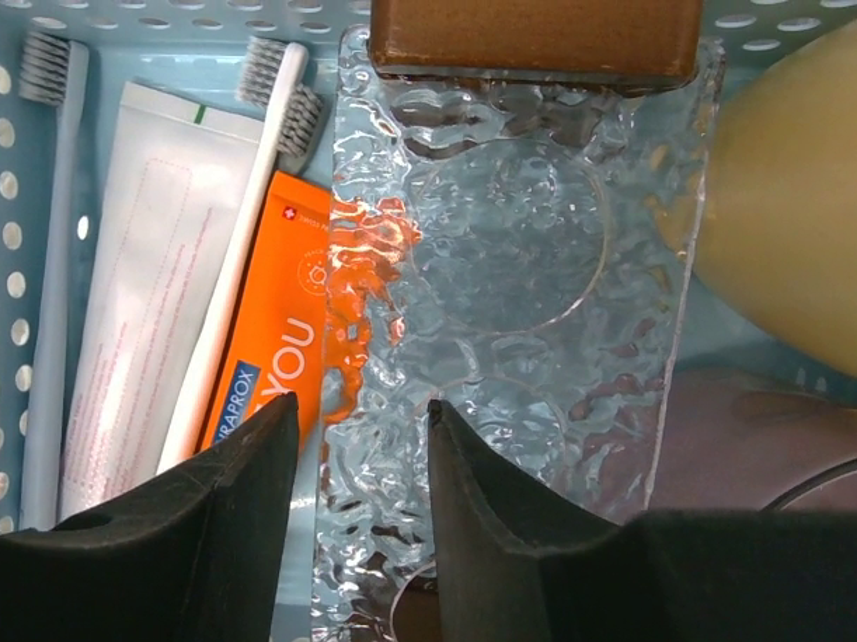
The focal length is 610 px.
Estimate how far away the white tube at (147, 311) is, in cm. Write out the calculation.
Real size ≈ 3.5 cm
Edges: (90, 299), (203, 323)
Size in the image = √((203 - 90)² + (323 - 299)²) = 116 px
Depth = focal length · real size / size in the image = 610 · 3.5 / 116 = 18.4 cm
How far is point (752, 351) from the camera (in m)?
0.20
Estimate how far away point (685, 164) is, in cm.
12.1
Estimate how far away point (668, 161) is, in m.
0.12
